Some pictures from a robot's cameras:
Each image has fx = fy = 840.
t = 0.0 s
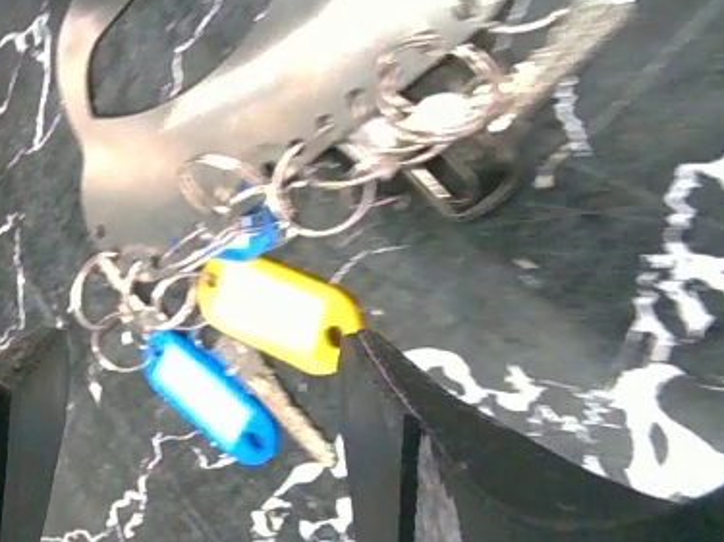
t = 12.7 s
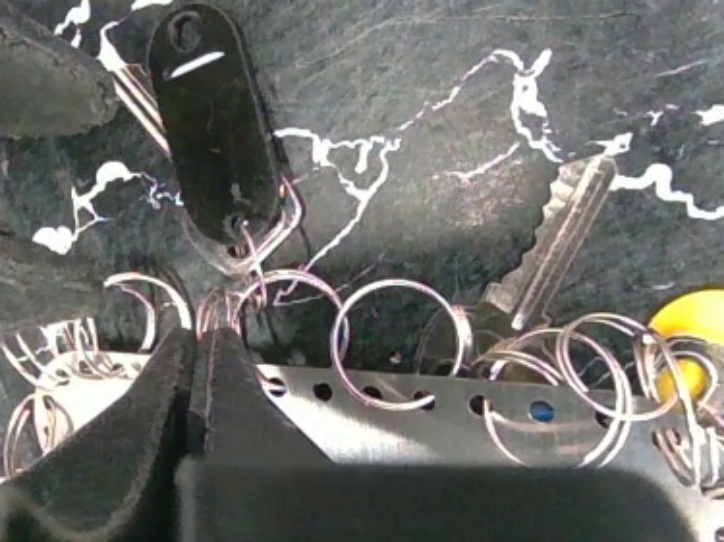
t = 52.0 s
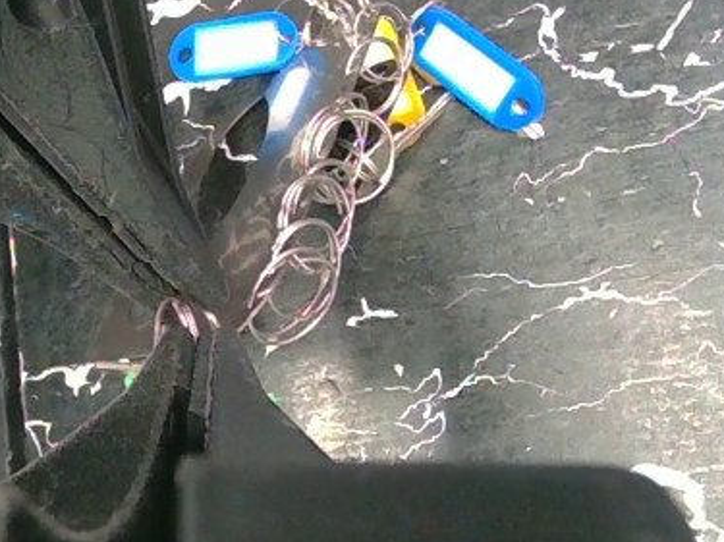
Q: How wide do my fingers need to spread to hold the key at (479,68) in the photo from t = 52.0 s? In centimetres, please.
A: 2 cm
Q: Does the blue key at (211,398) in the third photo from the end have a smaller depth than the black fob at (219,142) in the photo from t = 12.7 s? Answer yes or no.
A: no
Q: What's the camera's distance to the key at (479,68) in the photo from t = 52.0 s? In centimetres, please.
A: 26 cm
